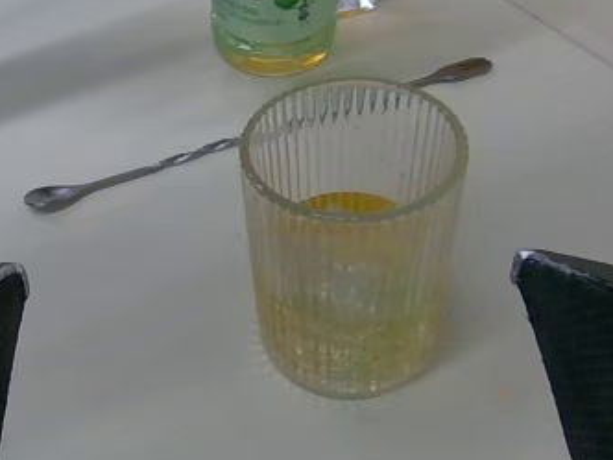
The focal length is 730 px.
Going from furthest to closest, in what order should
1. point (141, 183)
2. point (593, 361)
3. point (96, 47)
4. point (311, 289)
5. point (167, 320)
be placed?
point (96, 47) > point (141, 183) > point (167, 320) > point (311, 289) > point (593, 361)

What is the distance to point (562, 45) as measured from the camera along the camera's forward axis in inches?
16.62

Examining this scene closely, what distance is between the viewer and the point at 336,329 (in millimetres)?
246

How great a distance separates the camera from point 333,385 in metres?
0.267

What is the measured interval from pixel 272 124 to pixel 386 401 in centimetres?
10.7

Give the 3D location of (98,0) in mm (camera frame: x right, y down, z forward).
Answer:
(-138, -153, 469)

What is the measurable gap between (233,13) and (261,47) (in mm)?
23

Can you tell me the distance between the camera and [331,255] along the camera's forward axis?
22.3 centimetres

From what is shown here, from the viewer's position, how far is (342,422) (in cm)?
26.2

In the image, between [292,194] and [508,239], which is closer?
[292,194]

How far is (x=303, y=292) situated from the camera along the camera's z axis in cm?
23.6

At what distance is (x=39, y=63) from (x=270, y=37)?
0.144 m

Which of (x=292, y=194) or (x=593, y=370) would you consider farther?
(x=292, y=194)

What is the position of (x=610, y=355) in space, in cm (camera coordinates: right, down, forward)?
(3.4, 1.4, 8.7)

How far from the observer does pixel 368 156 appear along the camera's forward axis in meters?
0.269

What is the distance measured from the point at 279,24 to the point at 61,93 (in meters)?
0.129

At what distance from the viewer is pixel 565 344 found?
0.320ft

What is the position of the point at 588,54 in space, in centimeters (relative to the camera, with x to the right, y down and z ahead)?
(15.1, -9.5, 41.6)

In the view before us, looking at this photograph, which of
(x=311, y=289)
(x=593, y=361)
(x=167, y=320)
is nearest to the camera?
(x=593, y=361)

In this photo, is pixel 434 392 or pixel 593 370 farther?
pixel 434 392

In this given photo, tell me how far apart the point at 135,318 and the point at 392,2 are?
0.273 meters

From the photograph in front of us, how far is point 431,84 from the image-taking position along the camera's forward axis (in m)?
0.399
